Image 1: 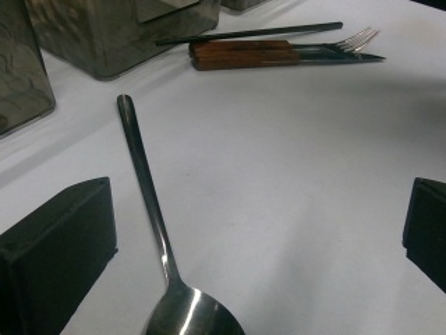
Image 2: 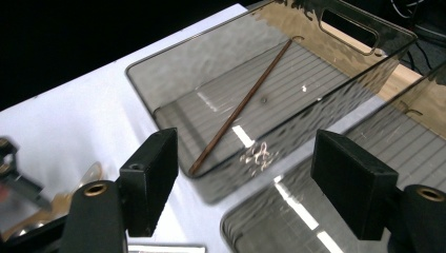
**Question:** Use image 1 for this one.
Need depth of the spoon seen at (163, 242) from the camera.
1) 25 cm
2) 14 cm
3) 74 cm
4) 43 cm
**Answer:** 2

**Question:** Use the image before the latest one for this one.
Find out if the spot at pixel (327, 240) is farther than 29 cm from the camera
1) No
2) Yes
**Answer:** 1

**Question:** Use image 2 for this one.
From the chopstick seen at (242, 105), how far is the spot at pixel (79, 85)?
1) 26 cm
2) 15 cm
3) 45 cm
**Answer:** 1

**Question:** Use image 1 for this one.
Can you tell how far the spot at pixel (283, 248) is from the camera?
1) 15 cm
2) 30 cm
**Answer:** 1

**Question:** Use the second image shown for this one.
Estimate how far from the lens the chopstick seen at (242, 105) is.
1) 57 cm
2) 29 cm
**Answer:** 2

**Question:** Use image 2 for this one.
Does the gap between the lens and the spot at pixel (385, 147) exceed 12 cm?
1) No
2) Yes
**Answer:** 2

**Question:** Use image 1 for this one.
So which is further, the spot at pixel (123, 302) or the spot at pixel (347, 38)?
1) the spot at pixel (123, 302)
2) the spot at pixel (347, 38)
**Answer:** 2

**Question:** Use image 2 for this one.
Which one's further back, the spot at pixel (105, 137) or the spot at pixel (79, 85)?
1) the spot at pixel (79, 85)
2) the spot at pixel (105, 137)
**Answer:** 1

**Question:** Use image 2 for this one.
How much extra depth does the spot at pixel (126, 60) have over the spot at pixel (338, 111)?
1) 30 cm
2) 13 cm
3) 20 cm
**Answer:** 2

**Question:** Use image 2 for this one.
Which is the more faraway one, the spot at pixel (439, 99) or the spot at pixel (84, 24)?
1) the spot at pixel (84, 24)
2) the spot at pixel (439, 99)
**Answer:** 1

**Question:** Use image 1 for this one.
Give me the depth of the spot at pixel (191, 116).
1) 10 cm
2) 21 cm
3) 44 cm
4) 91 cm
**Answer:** 2

